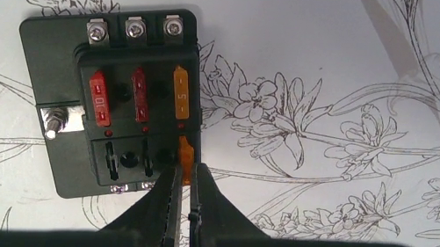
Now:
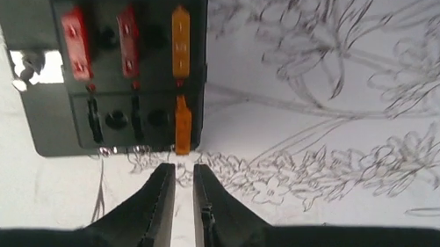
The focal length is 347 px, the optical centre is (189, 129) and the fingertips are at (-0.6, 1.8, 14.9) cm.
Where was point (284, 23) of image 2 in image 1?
[252, 117]
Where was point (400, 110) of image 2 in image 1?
[354, 174]
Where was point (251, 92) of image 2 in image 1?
[232, 169]
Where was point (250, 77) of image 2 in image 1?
[230, 158]
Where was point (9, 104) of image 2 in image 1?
[37, 191]
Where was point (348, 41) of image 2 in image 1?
[303, 126]
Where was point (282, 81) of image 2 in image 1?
[255, 159]
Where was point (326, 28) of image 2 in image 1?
[284, 118]
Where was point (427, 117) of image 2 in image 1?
[376, 178]
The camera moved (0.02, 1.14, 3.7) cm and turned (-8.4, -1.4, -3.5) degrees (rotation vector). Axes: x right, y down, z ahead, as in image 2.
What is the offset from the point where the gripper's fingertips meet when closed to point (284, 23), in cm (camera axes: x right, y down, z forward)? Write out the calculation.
Match in image 1: (252, 117)
Lens distortion: small
Corrected for the turn = (252, 117) rotated by (8.4, 1.4, 3.5) degrees = (264, 70)
Shift in y = 70 − 23 = 47 px
Pixels from centre = 70 − 129 = -59 px
Depth = (focal length × move down − pixels from centre × move ahead) / shift = (347 × 1.14 − (-59) × 3.7) / 47 = (395.58 − (-218.3)) / 47 = 613.88 / 47 = 13.1 cm
Right of the camera = (x − centre x) × depth / focal length = (284 − 189) × 13.1 / 347 = 3.6 cm
Down from the camera = (y − centre y) × depth / focal length = (23 − 129) × 13.1 / 347 = -4.0 cm
Offset = (right, down, depth) − fingertips = (3.6, -4.0, 13.1) − (-0.6, 1.8, 14.9) = (4.2, -5.8, -1.8) cm
Would closing now pinch that exact spot? no
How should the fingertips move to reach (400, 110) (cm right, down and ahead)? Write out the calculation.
Match in image 1: (354, 174)
Lens distortion: small
Corrected for the turn = (354, 174) rotated by (8.4, 1.4, 3.5) degrees = (361, 133)
Shift in x = 361 − 400 = -39 px
Pixels from centre = 361 − 189 = 172 px
Depth = (focal length × move right − pixels from centre × move ahead) / shift = (347 × 0.02 − 172 × 3.7) / (-39) = (6.94 − 636.4) / (-39) = -629.46 / (-39) = 16.1 cm
Right of the camera ≈ 10.0 cm
Down from the camera ≈ -0.9 cm
Offset = (right, down, depth) − fingertips = (10.0, -0.9, 16.1) − (-0.6, 1.8, 14.9) = (10.6, -2.7, 1.2) cm
Would closing now pinch that exact spot? no
